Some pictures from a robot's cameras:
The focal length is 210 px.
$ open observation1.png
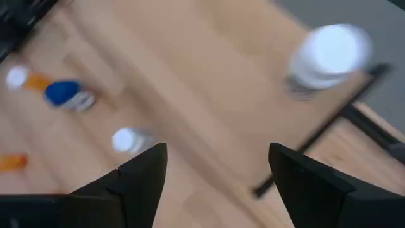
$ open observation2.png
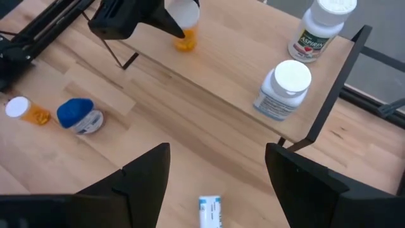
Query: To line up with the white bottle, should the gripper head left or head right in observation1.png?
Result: Right.
